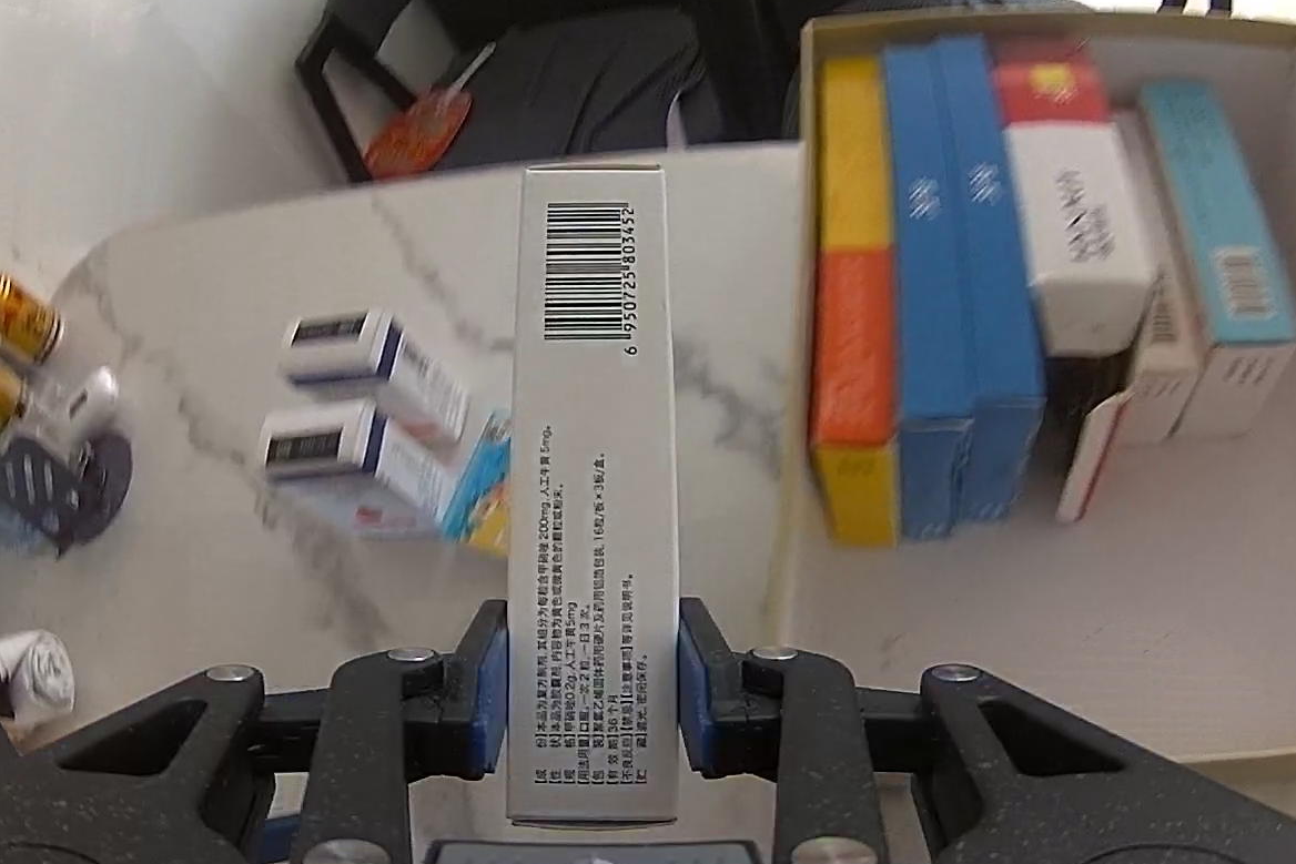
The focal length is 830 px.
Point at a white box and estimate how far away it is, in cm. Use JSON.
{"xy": [590, 477], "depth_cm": 13.0}
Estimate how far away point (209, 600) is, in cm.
43.3
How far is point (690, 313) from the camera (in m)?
0.410
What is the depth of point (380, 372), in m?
0.358
